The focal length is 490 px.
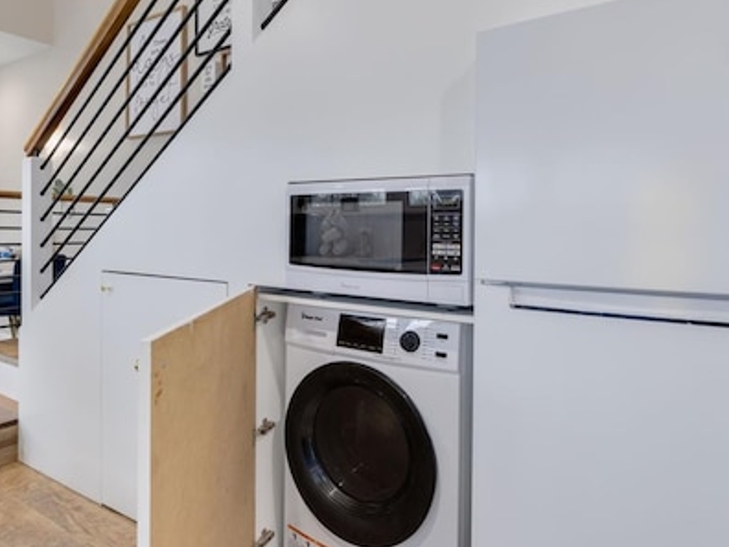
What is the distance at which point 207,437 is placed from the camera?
4.14ft

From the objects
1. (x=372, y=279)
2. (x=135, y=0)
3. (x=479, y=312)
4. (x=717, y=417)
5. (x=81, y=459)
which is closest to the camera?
(x=717, y=417)

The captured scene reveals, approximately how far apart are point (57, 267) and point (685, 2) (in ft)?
10.6

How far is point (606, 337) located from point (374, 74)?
92 centimetres

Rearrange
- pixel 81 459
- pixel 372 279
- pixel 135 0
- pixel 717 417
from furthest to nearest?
pixel 81 459 → pixel 135 0 → pixel 372 279 → pixel 717 417

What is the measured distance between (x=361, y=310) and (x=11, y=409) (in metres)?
2.26

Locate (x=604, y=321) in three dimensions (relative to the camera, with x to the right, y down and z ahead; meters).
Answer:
(0.48, 0.09, 0.98)

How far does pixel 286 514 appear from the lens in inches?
67.0

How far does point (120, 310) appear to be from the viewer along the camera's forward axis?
2.02 metres

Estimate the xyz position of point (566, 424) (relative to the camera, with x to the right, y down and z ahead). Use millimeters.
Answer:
(420, 308, 1032)

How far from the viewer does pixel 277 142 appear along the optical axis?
1556 millimetres

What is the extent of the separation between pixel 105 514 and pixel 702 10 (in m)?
2.53

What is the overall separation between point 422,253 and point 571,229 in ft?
1.24

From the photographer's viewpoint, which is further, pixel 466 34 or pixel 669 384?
pixel 466 34

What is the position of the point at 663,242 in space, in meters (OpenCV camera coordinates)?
(0.56, -0.06, 0.89)

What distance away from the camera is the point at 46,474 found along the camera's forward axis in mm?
2381

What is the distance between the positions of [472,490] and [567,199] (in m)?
0.76

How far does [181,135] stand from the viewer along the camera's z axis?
1794 millimetres

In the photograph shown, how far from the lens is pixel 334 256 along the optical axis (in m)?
1.39

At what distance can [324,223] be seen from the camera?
1.40m

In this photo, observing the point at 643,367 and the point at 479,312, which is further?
the point at 479,312

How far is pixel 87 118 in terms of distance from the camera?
4098 mm

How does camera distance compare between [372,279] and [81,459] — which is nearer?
[372,279]
